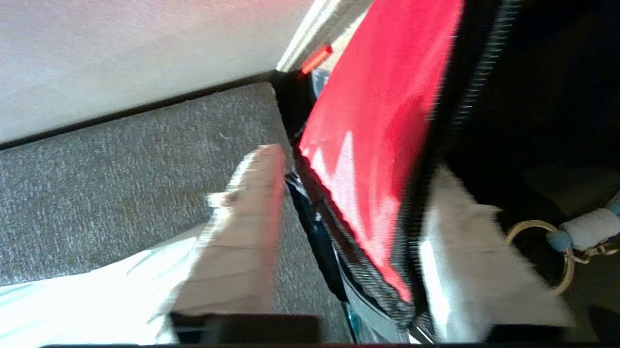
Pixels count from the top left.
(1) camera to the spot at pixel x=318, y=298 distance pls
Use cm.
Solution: around 79.1 cm
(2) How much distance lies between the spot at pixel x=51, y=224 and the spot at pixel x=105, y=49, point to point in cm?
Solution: around 47.2 cm
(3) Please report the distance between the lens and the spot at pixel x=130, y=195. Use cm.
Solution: around 66.4 cm
